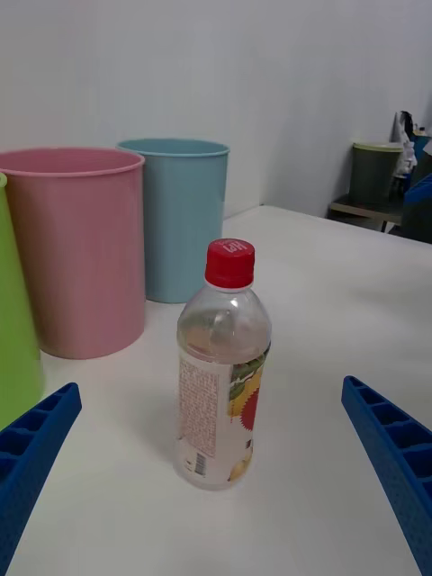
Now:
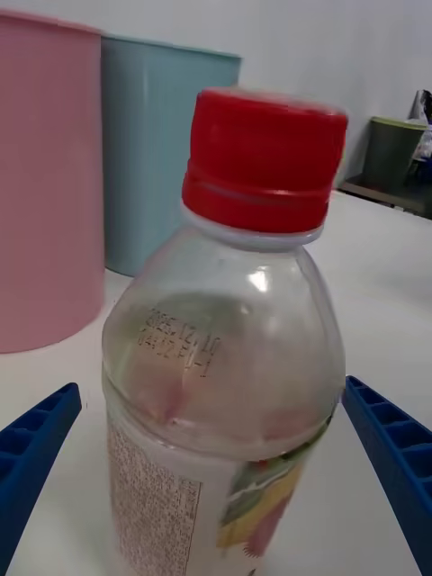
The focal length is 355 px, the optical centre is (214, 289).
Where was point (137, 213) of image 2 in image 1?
[164, 259]
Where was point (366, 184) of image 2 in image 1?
[353, 203]
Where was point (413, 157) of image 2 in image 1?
[394, 174]
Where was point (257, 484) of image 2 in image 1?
[240, 379]
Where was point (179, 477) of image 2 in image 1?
[210, 374]
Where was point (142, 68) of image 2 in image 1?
[165, 170]
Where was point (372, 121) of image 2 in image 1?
[353, 147]
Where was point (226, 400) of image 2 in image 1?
[224, 343]
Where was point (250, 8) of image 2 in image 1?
[234, 88]
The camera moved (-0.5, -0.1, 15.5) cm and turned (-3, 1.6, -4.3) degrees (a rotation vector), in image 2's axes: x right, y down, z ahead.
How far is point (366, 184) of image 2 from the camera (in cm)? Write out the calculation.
Same point in image 1: (353, 203)
Lens distortion: small
Without the rotation = (353, 203) rotated by (3, -1.6, 4.3) degrees = (350, 195)
Disparity in x = 350 - 366 = -16 px
Pixels from centre = 350 - 214 = 136 px
Depth = (focal length * move right - pixels from centre * move ahead) / disparity = (355 * (-0.5) - 136 * 15.5) / (-16) = (-177.5 - 2108) / (-16) = -2285.5 / (-16) = 142.8 cm
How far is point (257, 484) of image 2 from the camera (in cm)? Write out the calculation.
Same point in image 1: (240, 379)
Lens distortion: small
Without the rotation = (240, 379) rotated by (3, -1.6, 4.3) degrees = (224, 361)
Disparity in y = 361 - 484 = -123 px
Pixels from centre = 361 - 289 = 72 px
Depth = (focal length * move down - pixels from centre * move ahead) / disparity = (355 * (-0.1) - 72 * 15.5) / (-123) = (-35.5 - 1116) / (-123) = -1151.5 / (-123) = 9.4 cm
